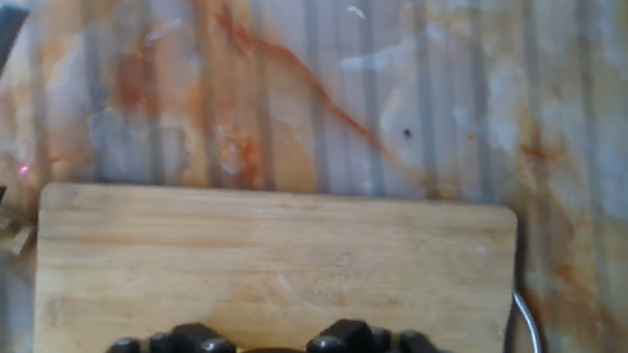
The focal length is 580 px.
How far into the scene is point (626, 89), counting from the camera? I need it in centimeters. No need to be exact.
44 centimeters
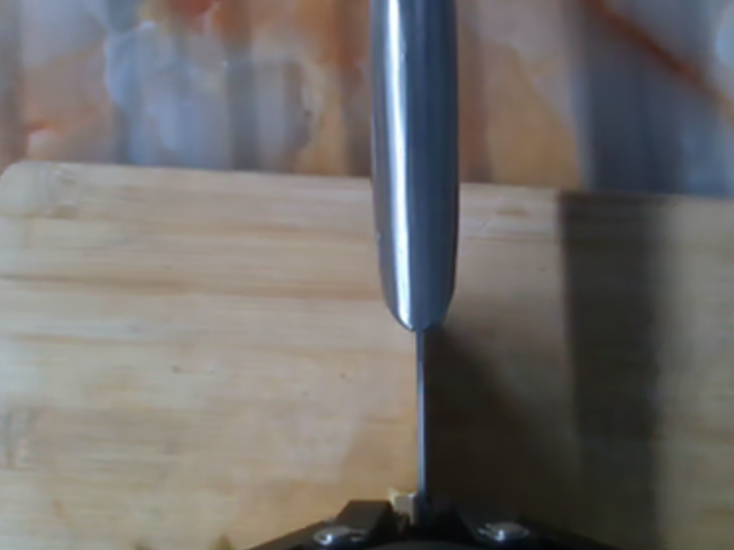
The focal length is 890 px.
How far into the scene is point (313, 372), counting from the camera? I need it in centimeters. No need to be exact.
29 centimeters
